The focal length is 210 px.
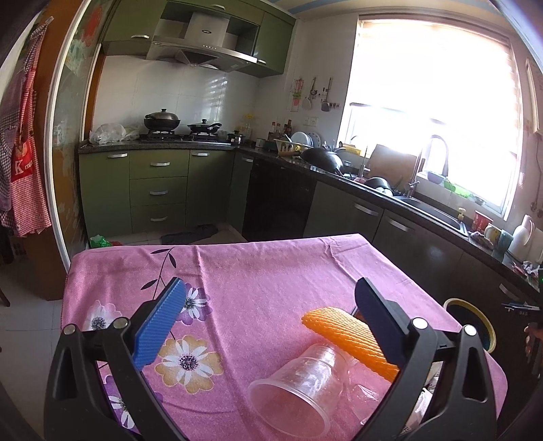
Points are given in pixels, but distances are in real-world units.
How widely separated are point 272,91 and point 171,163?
1345mm

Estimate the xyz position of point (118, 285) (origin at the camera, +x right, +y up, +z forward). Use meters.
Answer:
(-0.212, -0.089, 0.225)

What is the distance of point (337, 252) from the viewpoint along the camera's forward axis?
43.3 centimetres

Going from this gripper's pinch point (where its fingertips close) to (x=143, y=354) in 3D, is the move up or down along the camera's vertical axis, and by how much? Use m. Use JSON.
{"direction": "down", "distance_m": 0.017}

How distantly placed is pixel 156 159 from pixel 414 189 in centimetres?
176.9

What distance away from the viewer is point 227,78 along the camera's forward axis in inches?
70.80

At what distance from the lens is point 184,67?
1466mm

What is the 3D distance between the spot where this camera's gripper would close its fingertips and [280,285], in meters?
0.203

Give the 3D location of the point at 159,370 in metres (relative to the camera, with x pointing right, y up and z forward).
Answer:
(-0.112, -0.151, 0.150)

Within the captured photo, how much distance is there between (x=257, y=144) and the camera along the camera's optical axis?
200.3 centimetres

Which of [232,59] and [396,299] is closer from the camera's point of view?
[396,299]

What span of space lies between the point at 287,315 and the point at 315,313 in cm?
5.9

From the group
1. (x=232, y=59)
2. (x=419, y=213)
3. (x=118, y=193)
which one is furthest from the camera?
(x=232, y=59)

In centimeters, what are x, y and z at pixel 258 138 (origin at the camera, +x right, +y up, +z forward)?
(-12.7, 89.1, 211.6)

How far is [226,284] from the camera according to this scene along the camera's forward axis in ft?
0.968

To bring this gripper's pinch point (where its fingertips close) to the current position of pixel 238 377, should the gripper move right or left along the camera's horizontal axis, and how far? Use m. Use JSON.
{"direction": "left", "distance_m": 0.032}

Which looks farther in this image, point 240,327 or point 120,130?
point 120,130

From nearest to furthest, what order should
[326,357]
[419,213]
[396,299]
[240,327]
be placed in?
[326,357] → [240,327] → [396,299] → [419,213]

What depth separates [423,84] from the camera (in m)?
0.960

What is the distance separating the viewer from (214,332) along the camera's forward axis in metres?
0.216

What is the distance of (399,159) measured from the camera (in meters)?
1.156

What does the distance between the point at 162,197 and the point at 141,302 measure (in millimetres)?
1431

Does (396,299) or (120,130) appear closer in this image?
(396,299)

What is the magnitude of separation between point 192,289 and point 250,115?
7.456 ft

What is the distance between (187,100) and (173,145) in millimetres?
685

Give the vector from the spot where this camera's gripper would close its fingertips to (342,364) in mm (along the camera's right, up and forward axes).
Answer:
(68, -97, 22)

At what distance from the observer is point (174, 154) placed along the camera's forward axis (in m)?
1.384
